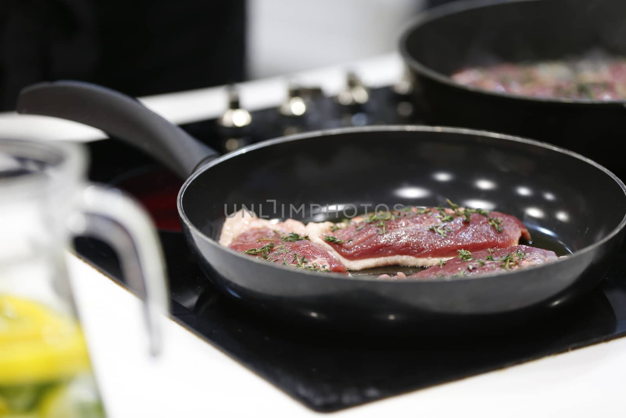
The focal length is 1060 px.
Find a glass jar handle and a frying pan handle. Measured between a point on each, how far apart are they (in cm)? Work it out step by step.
Glass jar handle: pixel (128, 247), depth ≈ 49.0 cm
Frying pan handle: pixel (116, 120), depth ≈ 72.8 cm
Offset in the image plane ≈ 9.3 cm
Depth offset = 72.8 - 49.0 = 23.8 cm
Straight-line distance = sqrt(offset in the image plane^2 + depth offset^2) = sqrt(9.3^2 + 23.8^2) = 25.6 cm
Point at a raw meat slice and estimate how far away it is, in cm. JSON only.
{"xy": [416, 236], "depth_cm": 69.4}
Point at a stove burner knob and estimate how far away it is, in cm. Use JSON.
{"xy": [234, 112], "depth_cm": 88.3}
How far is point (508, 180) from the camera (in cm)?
75.6
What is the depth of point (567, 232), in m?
0.712
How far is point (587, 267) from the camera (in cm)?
59.1
